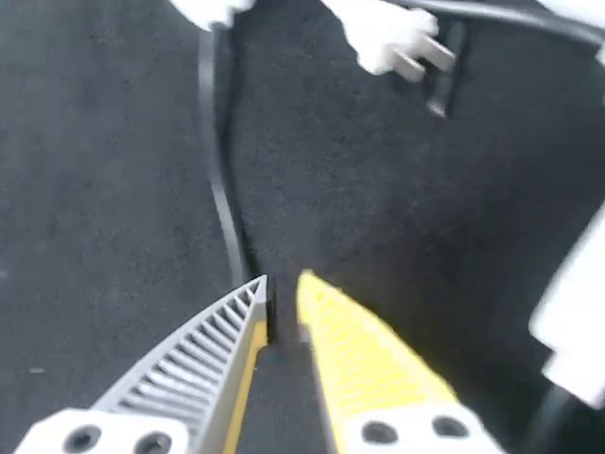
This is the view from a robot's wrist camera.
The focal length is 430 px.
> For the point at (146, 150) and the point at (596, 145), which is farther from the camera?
point at (146, 150)
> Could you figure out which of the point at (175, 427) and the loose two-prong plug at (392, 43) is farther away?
loose two-prong plug at (392, 43)
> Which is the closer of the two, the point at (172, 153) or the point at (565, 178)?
point at (565, 178)
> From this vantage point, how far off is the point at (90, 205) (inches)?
5.9
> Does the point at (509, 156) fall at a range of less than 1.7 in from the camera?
No.
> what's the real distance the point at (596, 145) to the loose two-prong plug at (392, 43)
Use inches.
2.1
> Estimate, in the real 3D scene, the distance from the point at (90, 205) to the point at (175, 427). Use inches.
4.1
